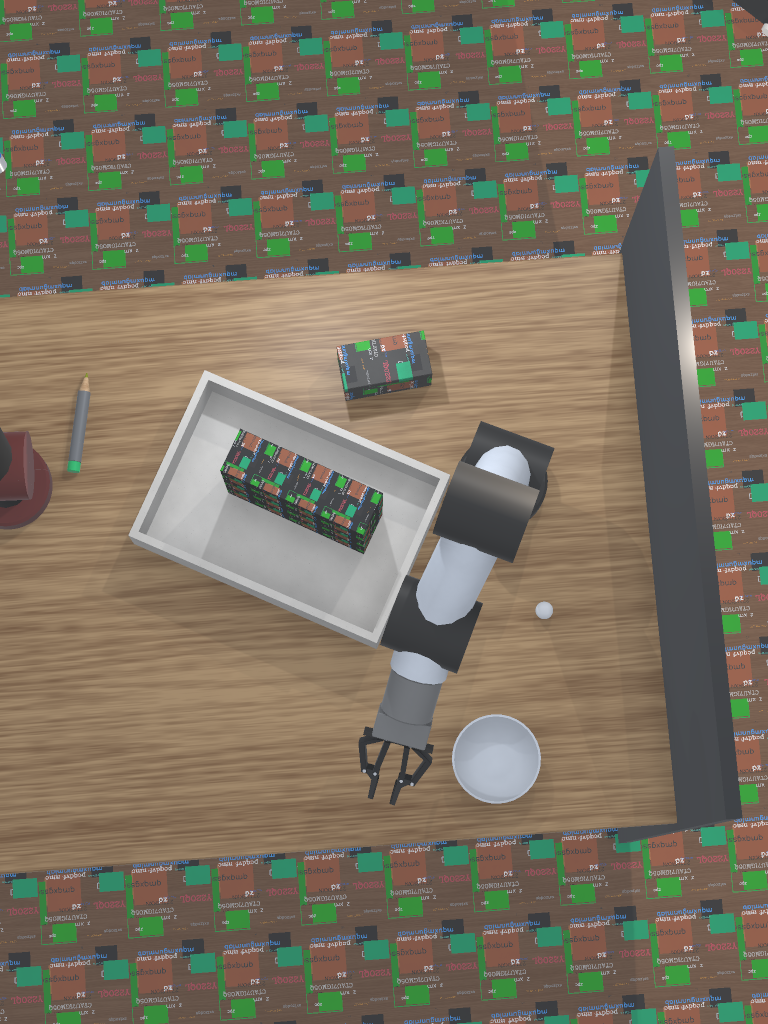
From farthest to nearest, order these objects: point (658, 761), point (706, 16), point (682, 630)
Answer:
1. point (706, 16)
2. point (658, 761)
3. point (682, 630)

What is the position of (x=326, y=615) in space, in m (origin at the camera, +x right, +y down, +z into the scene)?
(-0.080, 0.144, 3.044)

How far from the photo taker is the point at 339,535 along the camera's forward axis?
3.063m

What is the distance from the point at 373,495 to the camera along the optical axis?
9.764 ft

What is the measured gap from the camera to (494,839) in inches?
150.79

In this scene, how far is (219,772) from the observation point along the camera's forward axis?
308.1 cm

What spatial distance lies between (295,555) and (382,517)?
13.6cm

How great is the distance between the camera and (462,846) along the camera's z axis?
12.558ft

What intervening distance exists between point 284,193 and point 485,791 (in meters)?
1.417

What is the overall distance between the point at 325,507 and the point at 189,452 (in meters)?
0.285

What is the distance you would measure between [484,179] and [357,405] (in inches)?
39.61

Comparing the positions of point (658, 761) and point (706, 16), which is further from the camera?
point (706, 16)

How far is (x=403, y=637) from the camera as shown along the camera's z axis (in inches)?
112.55

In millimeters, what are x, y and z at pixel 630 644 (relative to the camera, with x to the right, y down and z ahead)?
(351, 189, 3114)

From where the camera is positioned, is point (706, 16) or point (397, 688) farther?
point (706, 16)

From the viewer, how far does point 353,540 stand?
10.003 feet

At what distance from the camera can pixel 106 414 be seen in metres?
3.170
